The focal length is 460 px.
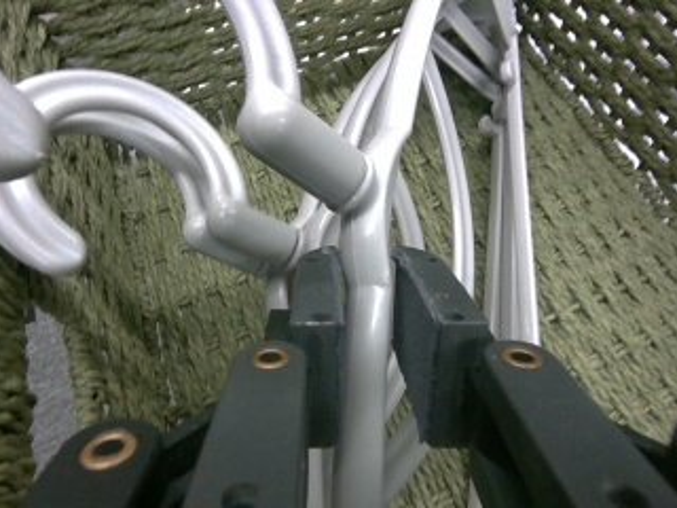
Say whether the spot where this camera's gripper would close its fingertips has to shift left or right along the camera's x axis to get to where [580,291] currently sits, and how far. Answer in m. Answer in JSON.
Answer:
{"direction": "right", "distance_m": 0.100}

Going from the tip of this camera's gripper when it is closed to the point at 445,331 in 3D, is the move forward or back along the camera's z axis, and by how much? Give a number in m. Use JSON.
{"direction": "back", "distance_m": 0.036}

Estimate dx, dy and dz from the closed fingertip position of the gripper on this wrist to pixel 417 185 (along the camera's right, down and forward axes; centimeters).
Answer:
(3.5, -4.5, 13.4)

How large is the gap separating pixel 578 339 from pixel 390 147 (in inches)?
5.61

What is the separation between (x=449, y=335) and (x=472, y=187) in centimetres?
17.3

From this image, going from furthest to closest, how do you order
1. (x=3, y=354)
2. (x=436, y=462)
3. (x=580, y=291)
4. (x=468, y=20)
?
(x=468, y=20), (x=580, y=291), (x=436, y=462), (x=3, y=354)

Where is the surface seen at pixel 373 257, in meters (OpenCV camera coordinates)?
(0.007, 0.001, 0.095)

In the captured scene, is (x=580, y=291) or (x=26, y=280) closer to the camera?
(x=26, y=280)

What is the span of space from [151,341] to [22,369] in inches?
4.00

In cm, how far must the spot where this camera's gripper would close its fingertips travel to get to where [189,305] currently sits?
12.4

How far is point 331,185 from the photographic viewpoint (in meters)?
0.089

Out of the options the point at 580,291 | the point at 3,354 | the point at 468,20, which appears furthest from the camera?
the point at 468,20

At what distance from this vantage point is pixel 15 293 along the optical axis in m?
0.093

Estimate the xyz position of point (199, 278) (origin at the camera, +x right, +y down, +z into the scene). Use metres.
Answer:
(-0.066, 0.011, 0.216)

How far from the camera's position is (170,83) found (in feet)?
0.775

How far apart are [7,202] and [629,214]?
0.242 m

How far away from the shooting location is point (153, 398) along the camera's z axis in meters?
0.177

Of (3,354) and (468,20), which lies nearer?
(3,354)

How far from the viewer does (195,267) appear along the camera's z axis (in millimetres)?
218

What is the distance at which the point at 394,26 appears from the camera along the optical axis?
26.8cm

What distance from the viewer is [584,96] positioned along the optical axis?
0.805ft

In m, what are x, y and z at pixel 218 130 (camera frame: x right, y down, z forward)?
(-0.066, -0.069, 0.254)

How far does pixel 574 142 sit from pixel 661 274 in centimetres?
7.8

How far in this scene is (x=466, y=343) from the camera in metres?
0.078

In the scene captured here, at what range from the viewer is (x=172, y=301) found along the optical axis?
0.211 m

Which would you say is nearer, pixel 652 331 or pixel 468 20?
pixel 652 331

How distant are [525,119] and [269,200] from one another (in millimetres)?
143
